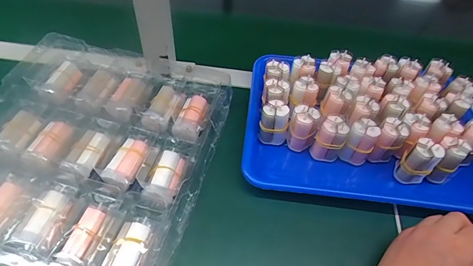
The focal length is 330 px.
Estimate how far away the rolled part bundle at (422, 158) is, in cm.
41.7
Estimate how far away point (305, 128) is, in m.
0.428
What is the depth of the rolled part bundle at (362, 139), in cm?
43.0
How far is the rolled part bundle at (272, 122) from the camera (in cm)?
44.8
